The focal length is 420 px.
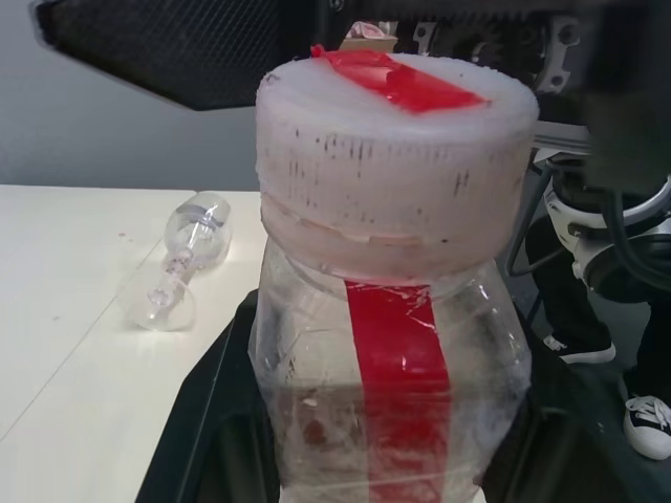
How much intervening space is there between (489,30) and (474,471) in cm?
9.6

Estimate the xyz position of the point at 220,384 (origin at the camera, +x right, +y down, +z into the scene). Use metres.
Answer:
(-0.017, 0.020, 0.062)

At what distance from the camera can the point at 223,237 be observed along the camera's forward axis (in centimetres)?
44.6

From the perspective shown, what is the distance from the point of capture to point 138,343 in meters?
0.35

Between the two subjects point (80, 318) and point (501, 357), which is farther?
point (80, 318)

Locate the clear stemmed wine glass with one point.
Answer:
[172,275]

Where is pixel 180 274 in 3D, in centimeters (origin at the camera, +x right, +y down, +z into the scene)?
(-15.4, 2.0, 41.3)

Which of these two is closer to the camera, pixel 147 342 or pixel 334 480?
pixel 334 480

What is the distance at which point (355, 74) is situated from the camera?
0.212 ft

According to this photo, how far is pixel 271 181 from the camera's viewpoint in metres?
0.06

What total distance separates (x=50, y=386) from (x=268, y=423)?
33.3 cm

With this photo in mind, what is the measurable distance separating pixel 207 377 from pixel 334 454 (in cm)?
2.3

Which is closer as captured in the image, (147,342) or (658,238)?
(658,238)

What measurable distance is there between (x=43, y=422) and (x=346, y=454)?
1.037ft

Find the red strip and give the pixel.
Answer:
(404, 388)

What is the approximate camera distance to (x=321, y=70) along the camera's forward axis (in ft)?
0.22

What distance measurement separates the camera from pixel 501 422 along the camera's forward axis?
0.06 meters

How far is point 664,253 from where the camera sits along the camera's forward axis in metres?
0.23

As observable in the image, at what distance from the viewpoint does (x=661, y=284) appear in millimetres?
236
